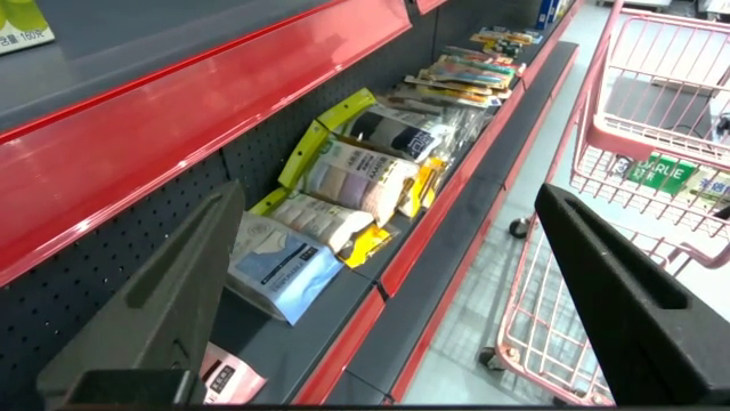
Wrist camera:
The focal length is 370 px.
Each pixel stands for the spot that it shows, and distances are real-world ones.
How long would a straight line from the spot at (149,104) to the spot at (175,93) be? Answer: Close to 1.2 centimetres.
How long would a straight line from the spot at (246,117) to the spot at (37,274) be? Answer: Close to 43.8 centimetres.
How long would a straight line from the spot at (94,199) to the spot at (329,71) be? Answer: Close to 14.7 centimetres.
